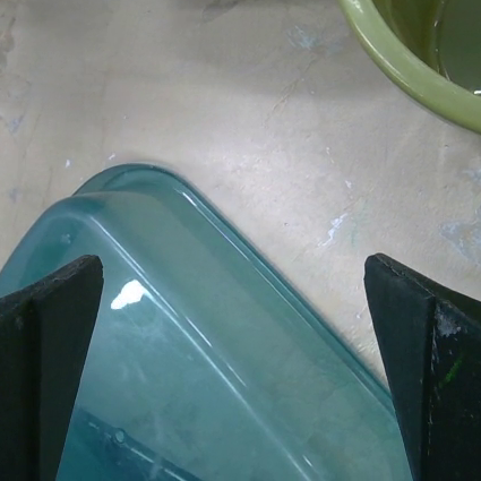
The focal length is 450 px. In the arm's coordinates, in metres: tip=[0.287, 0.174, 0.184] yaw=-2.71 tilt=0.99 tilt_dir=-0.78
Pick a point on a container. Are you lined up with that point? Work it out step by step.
Container: pixel (207, 368)
Spot straight below the gripper: (352, 238)
Gap right in the image ~ -0.069 m
Gap up in the image ~ -0.075 m
Image right, in the arm's axes = (cos(yaw), sin(yaw)) = (cos(-2.71), sin(-2.71)) = (-0.908, -0.418)
Image up, in the arm's axes = (-sin(yaw), cos(yaw)) = (0.418, -0.908)
Move = gap right * image right + gap up * image up = -0.069 * (-0.908, -0.418) + (-0.075) * (0.418, -0.908) = (0.031, 0.097) m
Target = tip + move = (0.287, 0.174) + (0.031, 0.097) = (0.318, 0.271) m
Length of the move = sqrt(0.031**2 + 0.097**2) = 0.102 m
Lined up (within 0.02 m)? 0.102 >= 0.02, so no
